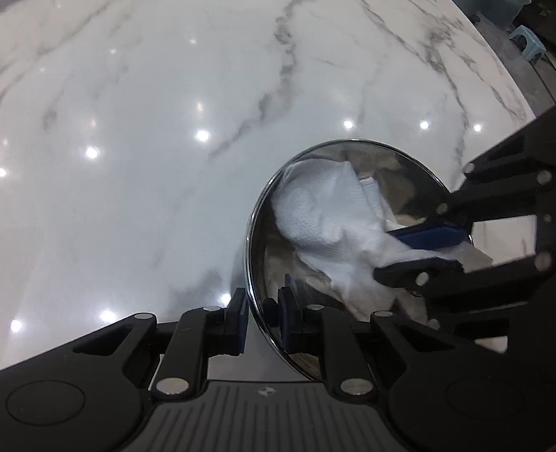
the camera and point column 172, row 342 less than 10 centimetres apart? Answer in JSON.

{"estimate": true}

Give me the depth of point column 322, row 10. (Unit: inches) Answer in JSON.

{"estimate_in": 11.8}

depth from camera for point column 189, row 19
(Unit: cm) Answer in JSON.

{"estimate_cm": 25.8}

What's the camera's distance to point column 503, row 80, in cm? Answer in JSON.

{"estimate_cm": 35.2}

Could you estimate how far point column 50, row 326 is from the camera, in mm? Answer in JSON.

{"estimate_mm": 156}

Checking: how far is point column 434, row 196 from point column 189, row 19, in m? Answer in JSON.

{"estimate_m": 0.279}

